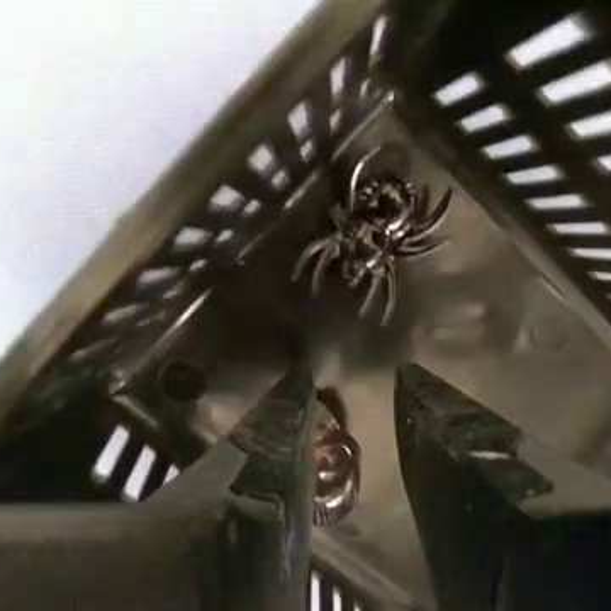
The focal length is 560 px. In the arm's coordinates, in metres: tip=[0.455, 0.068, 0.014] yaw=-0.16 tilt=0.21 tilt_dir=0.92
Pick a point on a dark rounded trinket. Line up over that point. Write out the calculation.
Dark rounded trinket: at (336, 484)
Spot straight below the gripper: (341, 387)
Offset right in the picture ~ 0.000 m
Offset up in the picture ~ -0.022 m
Picture right, in the arm's axes = (cos(yaw), sin(yaw)) = (cos(-0.16), sin(-0.16)) = (0.987, -0.159)
Picture up, in the arm's axes = (-sin(yaw), cos(yaw)) = (0.159, 0.987)
Move = offset right * picture right + offset up * picture up = 0.000 * (0.987, -0.159) + (-0.022) * (0.159, 0.987) = (-0.003, -0.022) m
New position = tip + move = (0.455, 0.068) + (-0.003, -0.022) = (0.452, 0.046) m
Length of the move = sqrt((-0.003)**2 + (-0.022)**2) = 0.022 m
Lined up to begin with (within 0.02 m)? 0.022 >= 0.02, so no
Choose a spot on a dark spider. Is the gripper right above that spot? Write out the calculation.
Dark spider: at (370, 229)
Spot straight below the gripper: (341, 387)
Offset right in the picture ~ 0.004 m
Offset up in the picture ~ 0.032 m
Picture right, in the arm's axes = (cos(yaw), sin(yaw)) = (cos(-0.16), sin(-0.16)) = (0.987, -0.159)
Picture up, in the arm's axes = (-sin(yaw), cos(yaw)) = (0.159, 0.987)
Move = offset right * picture right + offset up * picture up = 0.004 * (0.987, -0.159) + 0.032 * (0.159, 0.987) = (0.009, 0.031) m
New position = tip + move = (0.455, 0.068) + (0.009, 0.031) = (0.464, 0.099) m
Length of the move = sqrt(0.009**2 + 0.031**2) = 0.032 m
Lined up (within 0.02 m)? 0.032 >= 0.02, so no
